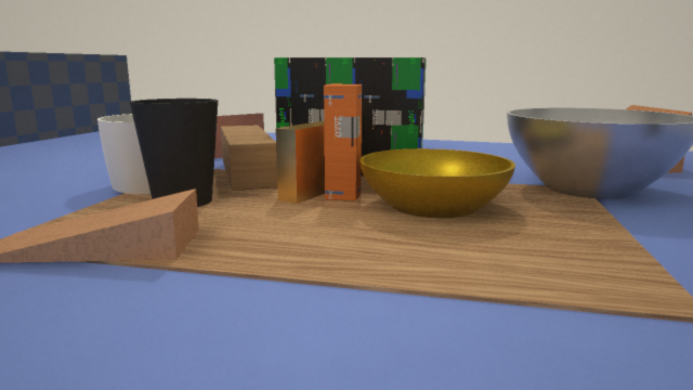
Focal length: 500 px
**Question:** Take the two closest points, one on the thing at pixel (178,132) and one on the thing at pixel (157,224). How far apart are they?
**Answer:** About 6 cm.

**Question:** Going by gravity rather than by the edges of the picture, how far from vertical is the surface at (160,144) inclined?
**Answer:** About 7 deg.

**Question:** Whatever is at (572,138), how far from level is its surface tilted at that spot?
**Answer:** About 75 deg.

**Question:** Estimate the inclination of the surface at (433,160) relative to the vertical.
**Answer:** About 24 deg.

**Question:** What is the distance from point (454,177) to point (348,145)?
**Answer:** About 12 cm.

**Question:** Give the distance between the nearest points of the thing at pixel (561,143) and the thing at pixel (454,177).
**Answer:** About 4 cm.

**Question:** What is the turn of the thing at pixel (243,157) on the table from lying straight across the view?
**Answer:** About 74 deg.

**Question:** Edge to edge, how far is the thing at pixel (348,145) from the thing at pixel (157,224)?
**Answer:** About 14 cm.

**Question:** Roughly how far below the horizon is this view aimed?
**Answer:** About 14 deg.

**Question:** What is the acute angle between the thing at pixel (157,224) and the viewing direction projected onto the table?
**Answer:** About 87 deg.

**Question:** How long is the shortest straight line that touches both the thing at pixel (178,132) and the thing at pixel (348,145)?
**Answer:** About 10 cm.

